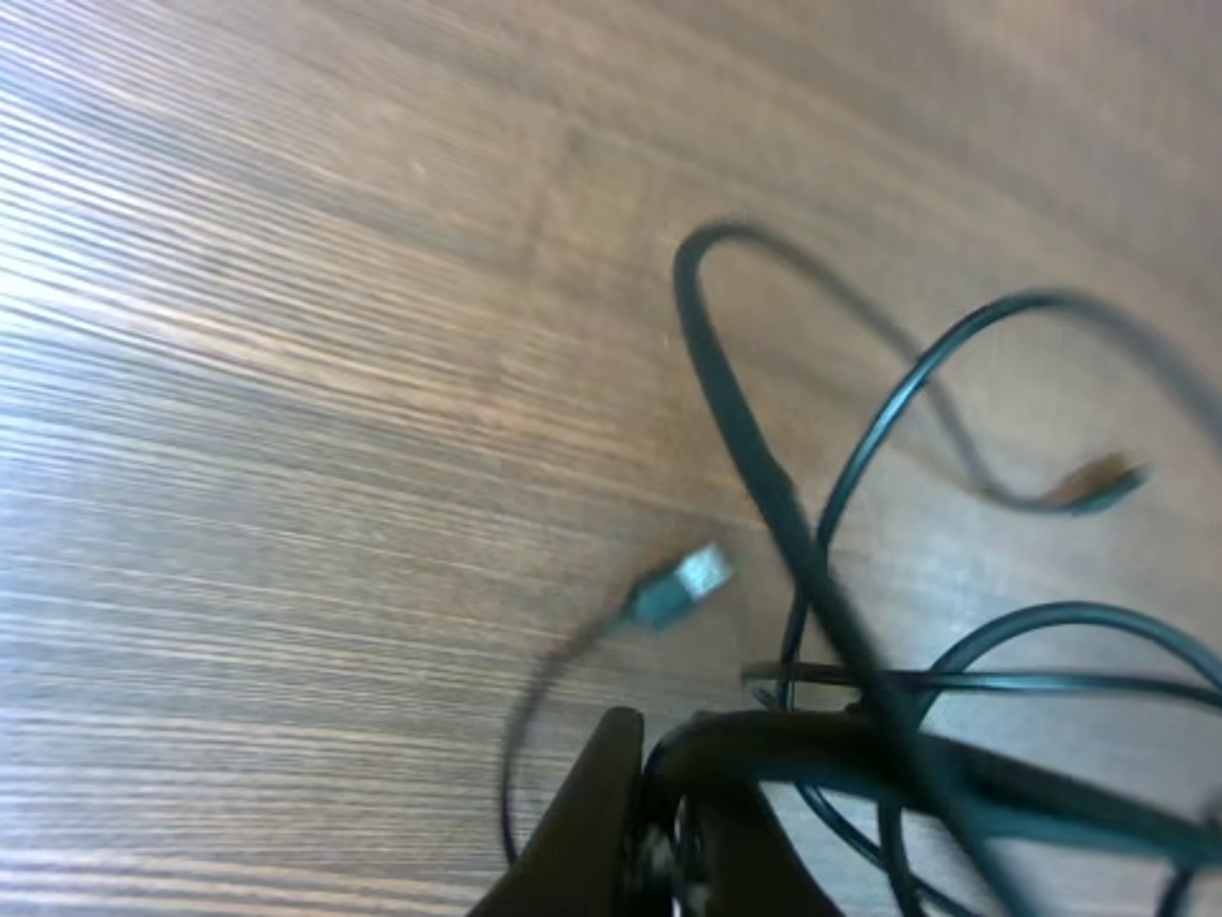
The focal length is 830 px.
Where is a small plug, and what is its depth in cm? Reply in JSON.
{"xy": [668, 594], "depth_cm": 26.2}
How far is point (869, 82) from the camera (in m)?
0.297
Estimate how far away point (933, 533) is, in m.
0.310
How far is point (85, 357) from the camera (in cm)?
19.6
